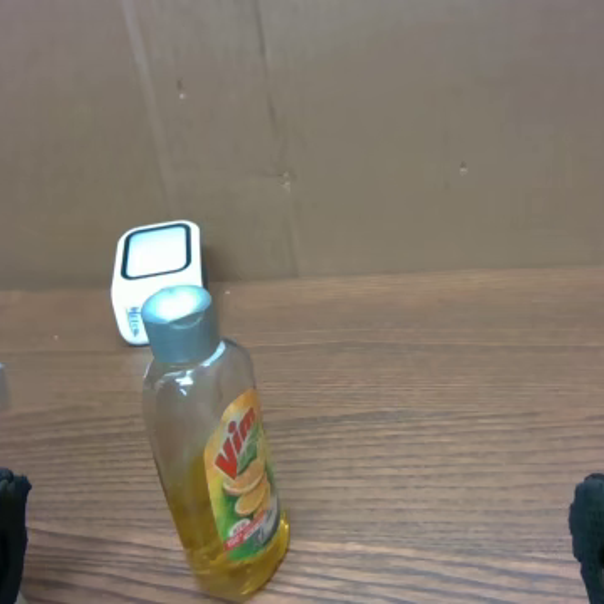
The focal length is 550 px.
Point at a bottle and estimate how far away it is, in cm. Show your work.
Location: (200, 393)
Edges: (154, 454), (263, 429)
Size in the image = √((263 - 154)² + (454 - 429)²) = 112 px
Actual size ≈ 5.2 cm
Distance = focal length · actual size / size in the image = 550 · 5.2 / 112 = 25.5 cm
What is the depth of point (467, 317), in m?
0.516
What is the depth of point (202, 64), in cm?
57.2
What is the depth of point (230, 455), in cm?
25.0
